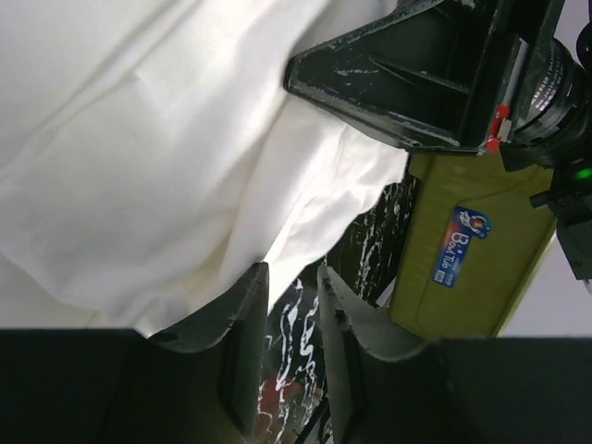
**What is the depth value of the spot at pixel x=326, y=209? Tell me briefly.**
About 0.235 m from the camera.

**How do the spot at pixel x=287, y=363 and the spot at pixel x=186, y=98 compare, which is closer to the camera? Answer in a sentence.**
I'd say the spot at pixel x=186, y=98.

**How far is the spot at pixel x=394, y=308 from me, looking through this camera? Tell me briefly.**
Looks like 0.551 m.

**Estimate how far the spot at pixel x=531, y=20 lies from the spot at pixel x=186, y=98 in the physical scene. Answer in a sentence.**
It comes to 0.154 m.

